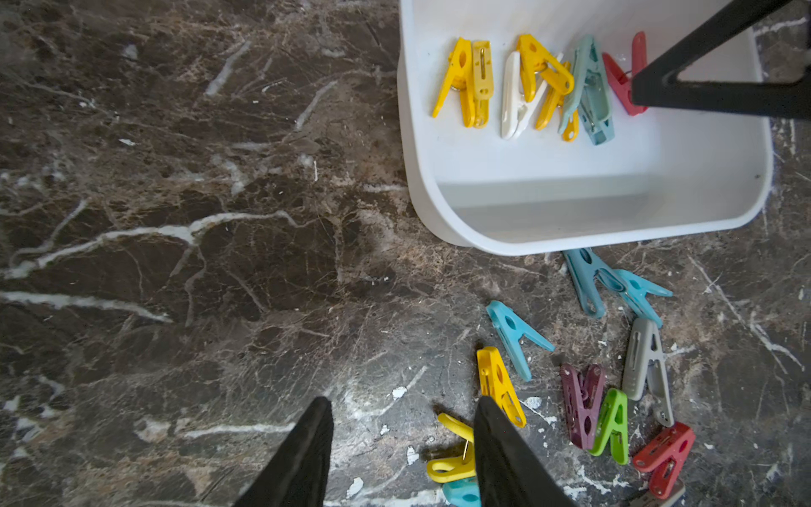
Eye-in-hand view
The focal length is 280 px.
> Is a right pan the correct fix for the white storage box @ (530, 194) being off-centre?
yes
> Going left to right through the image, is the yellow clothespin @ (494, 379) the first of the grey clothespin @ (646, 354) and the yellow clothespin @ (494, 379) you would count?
yes
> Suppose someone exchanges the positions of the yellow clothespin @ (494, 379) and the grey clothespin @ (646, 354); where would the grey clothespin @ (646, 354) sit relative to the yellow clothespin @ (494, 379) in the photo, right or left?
left
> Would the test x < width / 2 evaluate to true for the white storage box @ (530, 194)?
no
